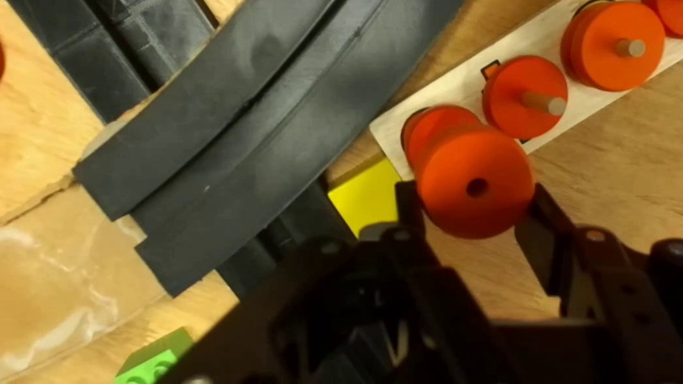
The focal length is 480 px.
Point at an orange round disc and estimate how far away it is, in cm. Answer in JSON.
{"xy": [625, 22], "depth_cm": 19.7}
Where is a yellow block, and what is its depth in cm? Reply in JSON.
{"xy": [363, 198], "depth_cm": 22.3}
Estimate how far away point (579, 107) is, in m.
0.23
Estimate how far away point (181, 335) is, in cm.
24.3
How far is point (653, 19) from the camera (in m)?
0.20
